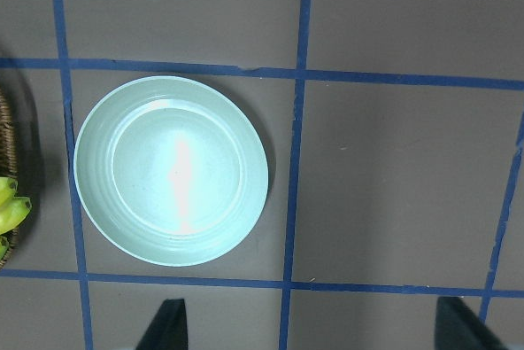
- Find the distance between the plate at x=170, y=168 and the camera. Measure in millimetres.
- It's 443mm away.
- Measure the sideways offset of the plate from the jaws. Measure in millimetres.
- Looks like 136mm left.
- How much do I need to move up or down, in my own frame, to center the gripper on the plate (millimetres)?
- It's 18mm up.
